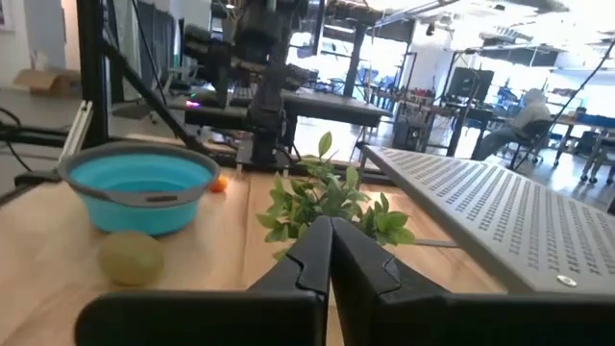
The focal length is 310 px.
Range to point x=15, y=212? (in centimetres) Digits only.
41.3
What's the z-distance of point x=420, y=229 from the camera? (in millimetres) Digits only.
579
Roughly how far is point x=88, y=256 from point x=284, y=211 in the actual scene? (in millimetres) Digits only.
241
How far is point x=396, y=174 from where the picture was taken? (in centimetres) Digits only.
35.0
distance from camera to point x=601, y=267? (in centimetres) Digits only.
20.8
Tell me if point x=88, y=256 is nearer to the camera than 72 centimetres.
yes
